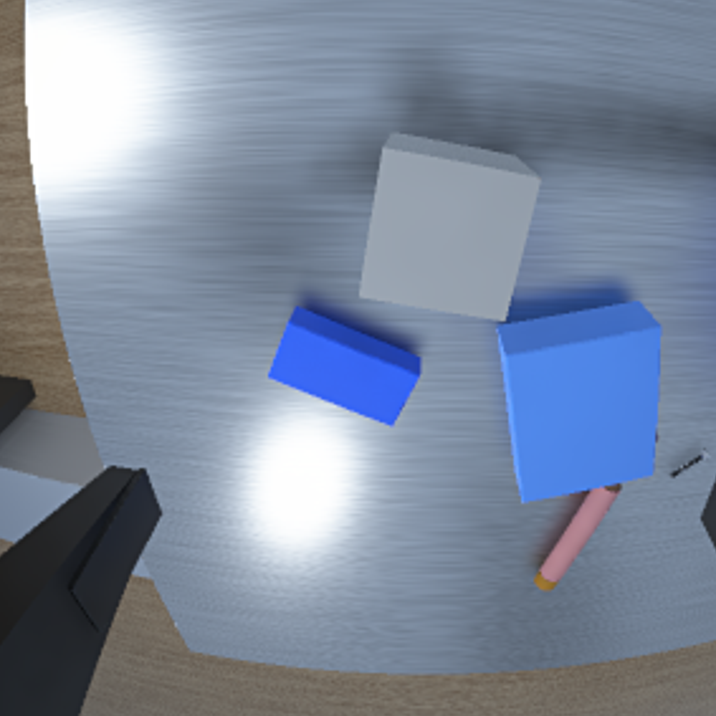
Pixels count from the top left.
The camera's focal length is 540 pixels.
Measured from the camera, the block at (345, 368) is 9.3 in away.
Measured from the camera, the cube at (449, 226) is 6.6 in away.
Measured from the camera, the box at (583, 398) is 8.6 in away.
